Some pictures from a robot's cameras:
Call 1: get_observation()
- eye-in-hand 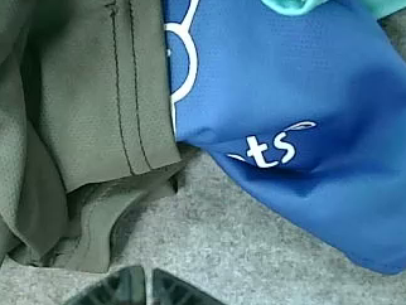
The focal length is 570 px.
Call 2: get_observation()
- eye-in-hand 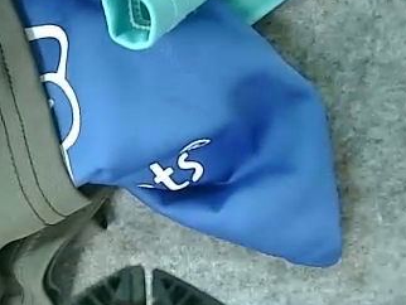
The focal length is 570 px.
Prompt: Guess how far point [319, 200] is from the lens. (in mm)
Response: 203

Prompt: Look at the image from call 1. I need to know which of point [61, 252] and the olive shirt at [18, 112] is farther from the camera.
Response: point [61, 252]

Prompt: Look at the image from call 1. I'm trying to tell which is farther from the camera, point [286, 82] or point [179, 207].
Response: point [179, 207]

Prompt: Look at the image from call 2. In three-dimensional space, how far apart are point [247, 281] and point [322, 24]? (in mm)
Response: 109

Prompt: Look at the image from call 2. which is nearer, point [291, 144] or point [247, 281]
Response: point [291, 144]

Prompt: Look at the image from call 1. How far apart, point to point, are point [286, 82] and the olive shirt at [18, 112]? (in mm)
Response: 91

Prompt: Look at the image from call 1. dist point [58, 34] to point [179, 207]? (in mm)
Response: 88

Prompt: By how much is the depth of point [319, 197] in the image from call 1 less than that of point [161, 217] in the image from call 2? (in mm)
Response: 32

